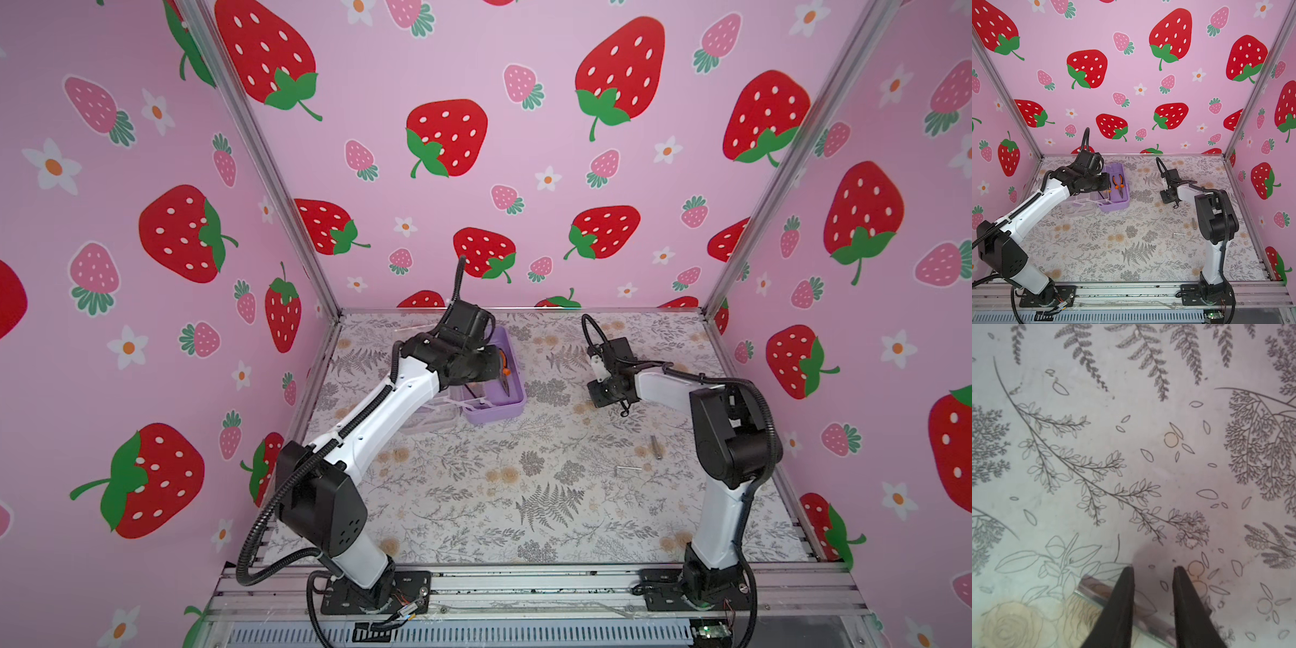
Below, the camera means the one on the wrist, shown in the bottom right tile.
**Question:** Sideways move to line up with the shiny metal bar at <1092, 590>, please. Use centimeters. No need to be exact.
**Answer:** left: 3

